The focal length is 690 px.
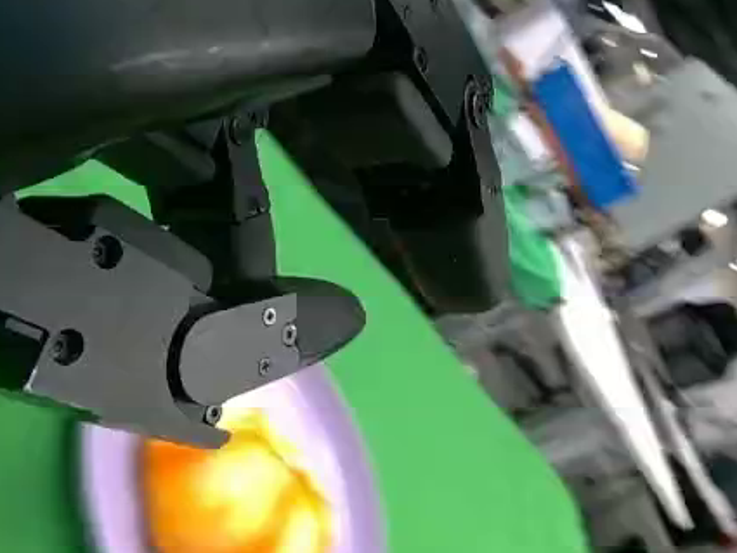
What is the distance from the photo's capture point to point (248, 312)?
12.8 cm

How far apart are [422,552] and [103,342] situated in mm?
413

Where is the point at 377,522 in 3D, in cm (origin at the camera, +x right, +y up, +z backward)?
(0.5, -13.5, -38.0)

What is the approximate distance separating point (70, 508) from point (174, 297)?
0.184 meters

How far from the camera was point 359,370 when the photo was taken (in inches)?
20.15

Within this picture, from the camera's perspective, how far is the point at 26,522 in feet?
0.783

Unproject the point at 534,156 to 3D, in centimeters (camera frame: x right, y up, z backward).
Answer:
(23.8, 17.2, -96.5)

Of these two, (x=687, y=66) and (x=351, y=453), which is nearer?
(x=351, y=453)

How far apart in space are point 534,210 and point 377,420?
0.601 meters

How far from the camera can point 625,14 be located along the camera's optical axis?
5.024 meters

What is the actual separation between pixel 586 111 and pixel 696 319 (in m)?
1.897

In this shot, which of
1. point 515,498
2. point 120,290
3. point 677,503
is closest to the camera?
point 120,290

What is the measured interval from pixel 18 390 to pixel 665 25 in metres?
5.715

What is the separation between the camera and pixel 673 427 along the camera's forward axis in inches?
76.67

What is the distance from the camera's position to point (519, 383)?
2.932m

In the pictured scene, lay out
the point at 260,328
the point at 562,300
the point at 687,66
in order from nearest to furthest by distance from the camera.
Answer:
the point at 260,328, the point at 562,300, the point at 687,66

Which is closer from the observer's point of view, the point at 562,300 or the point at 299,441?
the point at 299,441

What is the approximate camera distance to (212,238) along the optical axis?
0.153 meters

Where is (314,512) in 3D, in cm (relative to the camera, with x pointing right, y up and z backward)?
(-2.3, -10.1, -29.7)

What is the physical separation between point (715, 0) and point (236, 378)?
223.97 inches

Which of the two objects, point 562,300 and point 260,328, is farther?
point 562,300

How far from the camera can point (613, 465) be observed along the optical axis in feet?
8.900

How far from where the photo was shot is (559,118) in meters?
0.995
